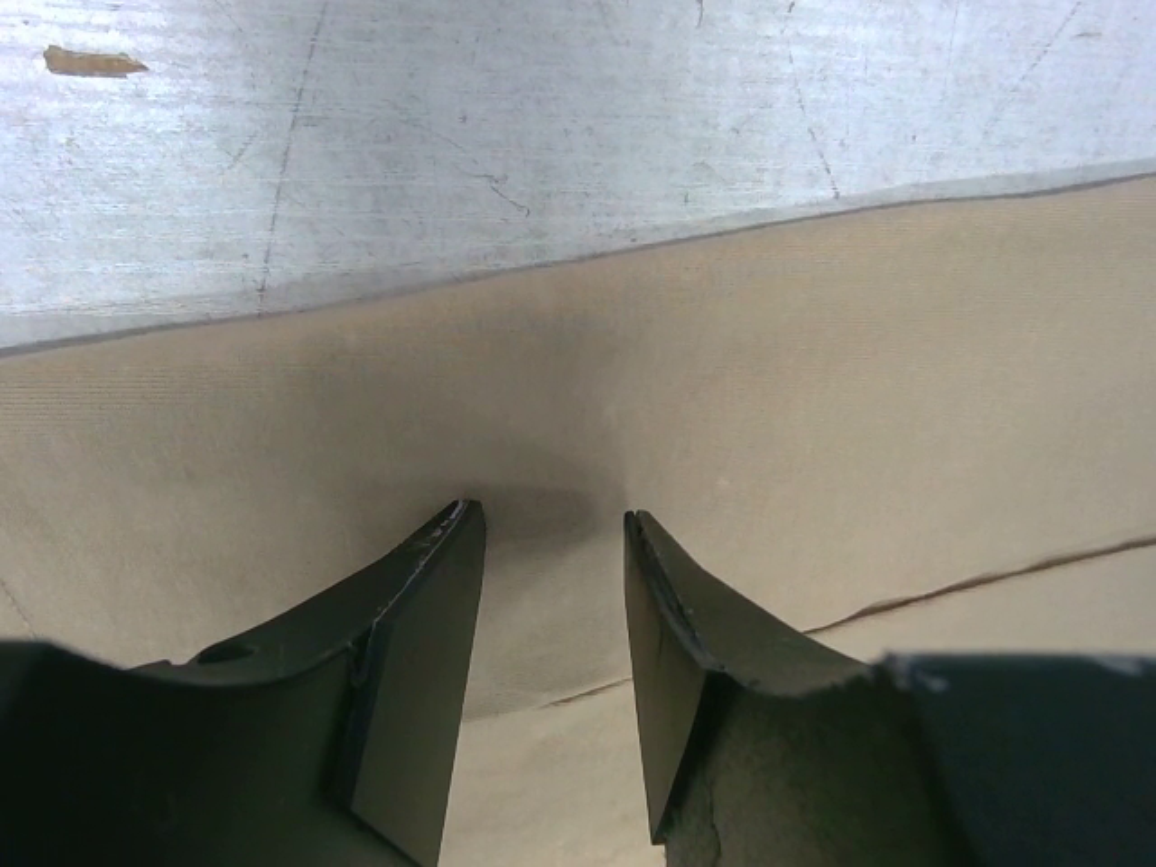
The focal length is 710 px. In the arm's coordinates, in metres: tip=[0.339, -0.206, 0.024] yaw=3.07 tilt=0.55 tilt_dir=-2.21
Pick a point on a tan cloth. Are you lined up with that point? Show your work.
Tan cloth: at (869, 407)
Where the gripper would land: (539, 502)
Offset right in the picture ~ 0.083 m
Offset up in the picture ~ 0.013 m
Picture right, in the arm's axes = (cos(yaw), sin(yaw)) = (cos(3.07), sin(3.07)) = (-0.997, 0.072)
Picture up, in the arm's axes = (-sin(yaw), cos(yaw)) = (-0.072, -0.997)
Move = offset right * picture right + offset up * picture up = 0.083 * (-0.997, 0.072) + 0.013 * (-0.072, -0.997) = (-0.084, -0.007) m
Goal = tip + move = (0.339, -0.206) + (-0.084, -0.007) = (0.255, -0.213) m
Distance to move = sqrt((-0.084)**2 + (-0.007)**2) = 0.084 m
Lined up (within 0.02 m)? 0.084 >= 0.02, so no
